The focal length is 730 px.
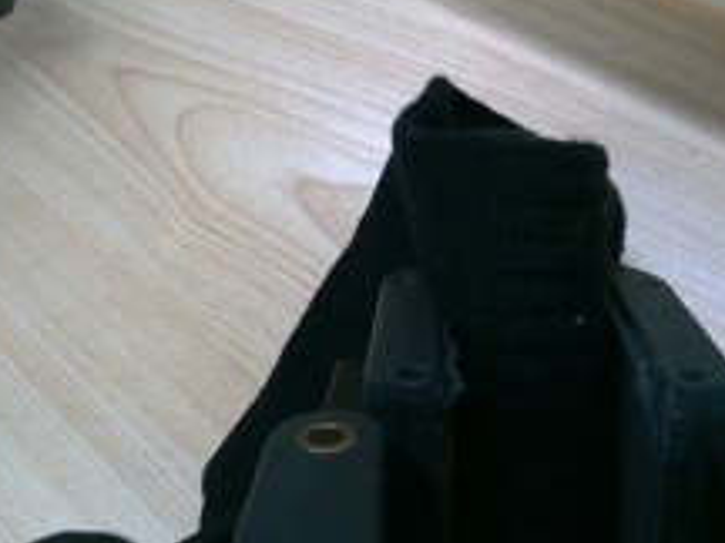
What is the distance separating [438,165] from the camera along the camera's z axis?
0.278ft

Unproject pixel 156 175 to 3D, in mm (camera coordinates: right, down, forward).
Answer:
(-51, -24, 193)

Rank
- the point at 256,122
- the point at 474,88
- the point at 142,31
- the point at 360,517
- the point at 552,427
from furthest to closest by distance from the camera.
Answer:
the point at 142,31
the point at 256,122
the point at 474,88
the point at 552,427
the point at 360,517

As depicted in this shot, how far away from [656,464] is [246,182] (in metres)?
0.130

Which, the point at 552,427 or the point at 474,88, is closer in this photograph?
the point at 552,427

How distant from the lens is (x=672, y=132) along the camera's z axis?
0.141 m

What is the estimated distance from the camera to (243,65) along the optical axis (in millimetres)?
192

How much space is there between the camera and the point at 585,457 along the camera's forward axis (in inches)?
3.24

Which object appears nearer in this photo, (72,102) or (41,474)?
(41,474)

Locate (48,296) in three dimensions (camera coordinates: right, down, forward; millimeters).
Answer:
(-78, 6, 195)

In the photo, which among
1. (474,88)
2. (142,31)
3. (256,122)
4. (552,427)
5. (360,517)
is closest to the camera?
(360,517)

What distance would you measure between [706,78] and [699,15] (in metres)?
0.015

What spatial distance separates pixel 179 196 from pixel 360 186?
0.049 meters

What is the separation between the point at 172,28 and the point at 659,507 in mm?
181

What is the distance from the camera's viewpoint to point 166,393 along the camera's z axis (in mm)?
172

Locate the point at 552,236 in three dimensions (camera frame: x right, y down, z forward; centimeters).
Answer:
(2.2, -0.4, 8.2)

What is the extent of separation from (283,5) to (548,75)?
7.5cm

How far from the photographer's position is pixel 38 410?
18.6 cm

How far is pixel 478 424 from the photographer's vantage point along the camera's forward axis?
8.3 cm

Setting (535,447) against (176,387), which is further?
(176,387)

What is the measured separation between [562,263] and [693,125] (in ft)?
0.256

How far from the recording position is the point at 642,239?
13.8cm

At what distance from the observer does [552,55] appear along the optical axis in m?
0.157
